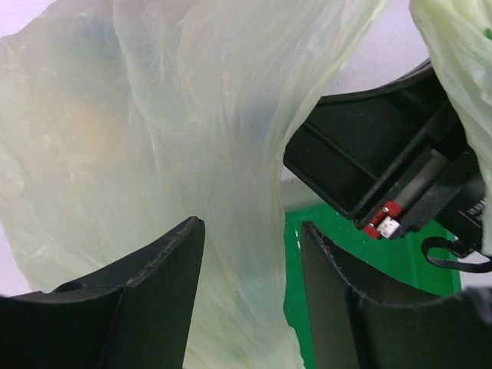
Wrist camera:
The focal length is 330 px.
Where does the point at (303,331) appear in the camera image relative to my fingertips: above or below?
Below.

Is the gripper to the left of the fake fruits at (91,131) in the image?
No.

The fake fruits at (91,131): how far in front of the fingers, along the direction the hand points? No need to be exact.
About 16 centimeters.

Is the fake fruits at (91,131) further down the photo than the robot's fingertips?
No.

